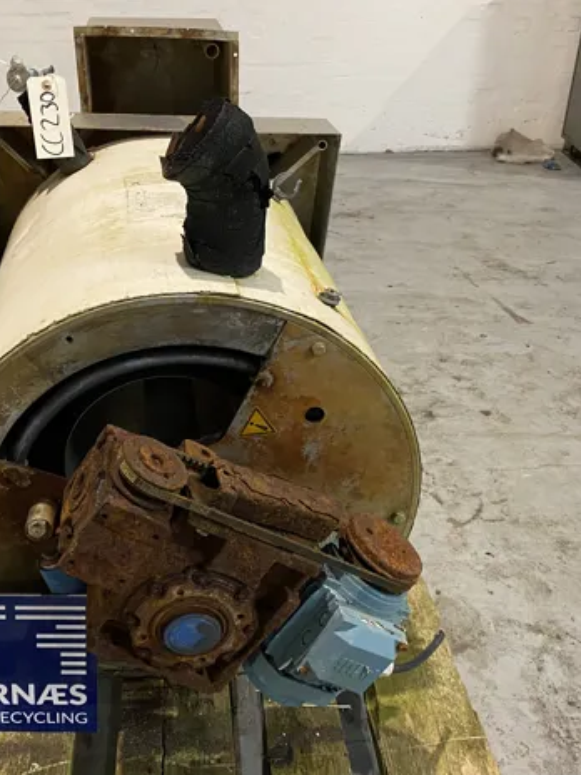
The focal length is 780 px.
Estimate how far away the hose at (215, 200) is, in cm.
84.3
